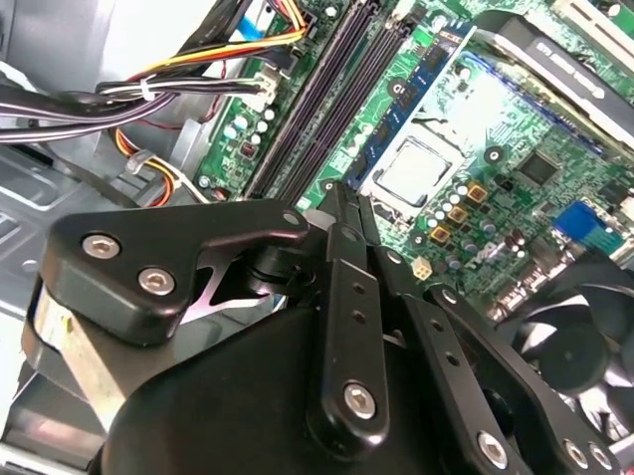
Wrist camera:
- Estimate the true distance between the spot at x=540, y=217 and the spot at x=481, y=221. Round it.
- They're about 4 cm apart.
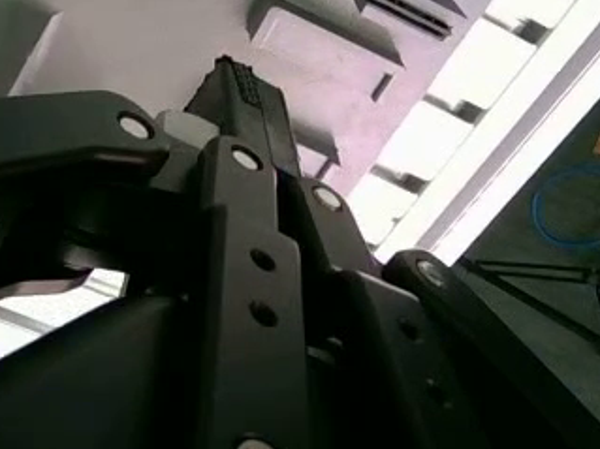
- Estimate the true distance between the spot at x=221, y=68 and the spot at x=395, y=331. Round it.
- They're about 9 cm apart.
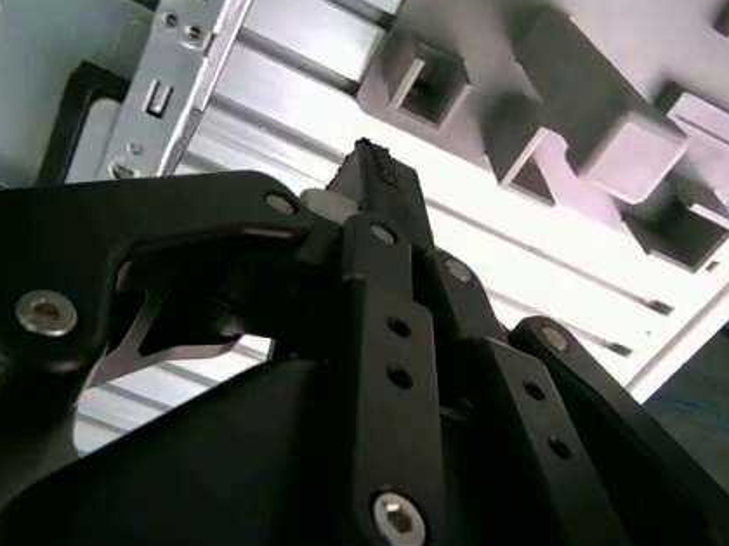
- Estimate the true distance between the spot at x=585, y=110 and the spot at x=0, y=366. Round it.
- They're about 22 cm apart.
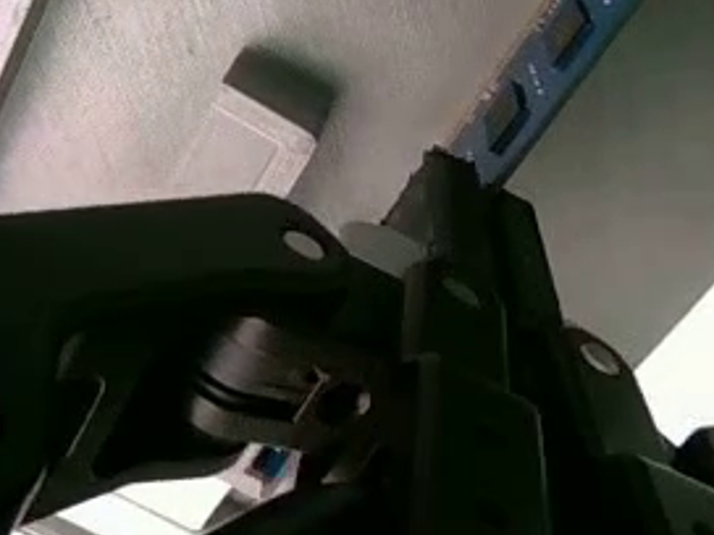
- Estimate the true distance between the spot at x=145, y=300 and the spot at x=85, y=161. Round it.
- They're about 9 cm apart.
